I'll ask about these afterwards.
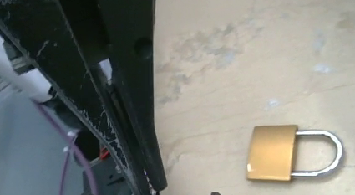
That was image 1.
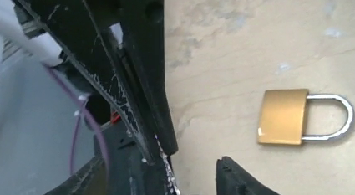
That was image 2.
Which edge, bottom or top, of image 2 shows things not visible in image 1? bottom
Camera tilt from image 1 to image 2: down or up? down
